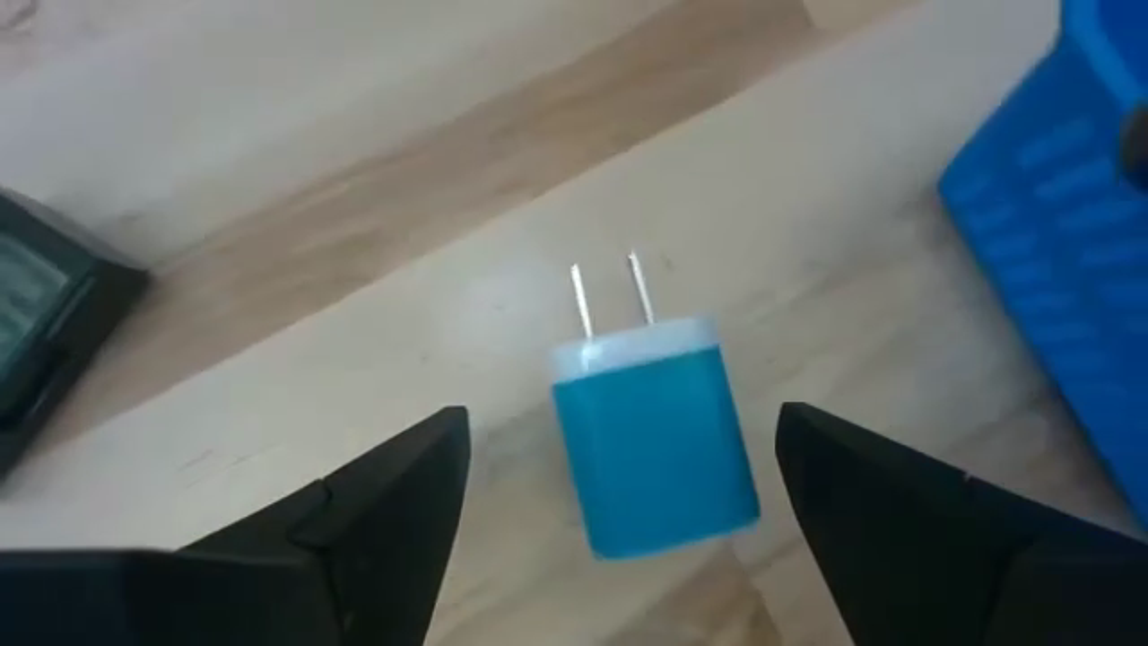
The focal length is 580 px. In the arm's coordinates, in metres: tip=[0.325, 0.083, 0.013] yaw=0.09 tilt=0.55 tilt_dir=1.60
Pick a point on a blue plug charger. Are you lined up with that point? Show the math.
Blue plug charger: pixel (655, 440)
Where the gripper would land: (632, 430)
Gap right in the picture ≈ 0.003 m
Gap up in the picture ≈ -0.001 m
Picture right, in the arm's axes = (cos(yaw), sin(yaw)) = (cos(0.09), sin(0.09)) = (0.996, 0.090)
Picture up, in the arm's axes = (-sin(yaw), cos(yaw)) = (-0.090, 0.996)
Move = gap right * picture right + gap up * picture up = 0.003 * (0.996, 0.090) + (-0.001) * (-0.090, 0.996) = (0.003, -0.001) m
Goal = tip + move = (0.325, 0.083) + (0.003, -0.001) = (0.328, 0.082) m
Distance to move = sqrt(0.003^2 + (-0.001)^2) = 0.003 m
Lined up (within 0.02 m)? 0.003 < 0.02, so yes
